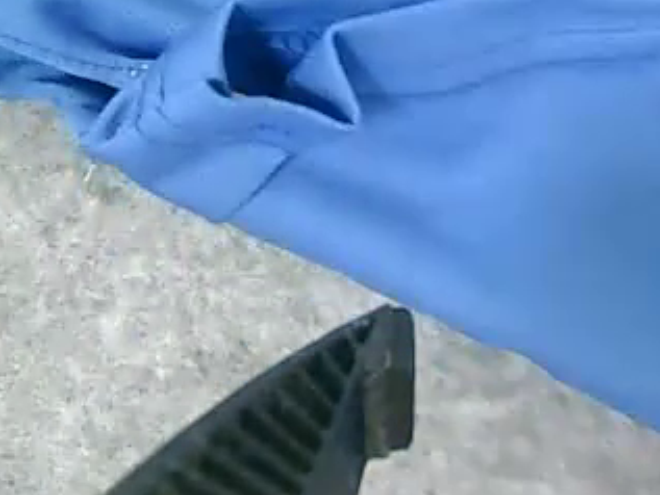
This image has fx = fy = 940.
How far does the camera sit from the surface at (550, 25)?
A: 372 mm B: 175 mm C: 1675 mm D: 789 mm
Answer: B
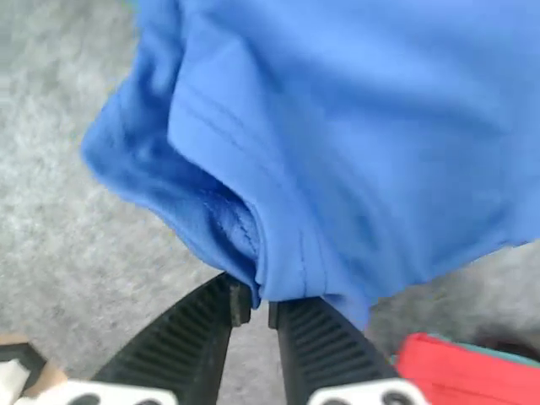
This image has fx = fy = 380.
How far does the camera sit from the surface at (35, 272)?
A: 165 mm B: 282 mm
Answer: A
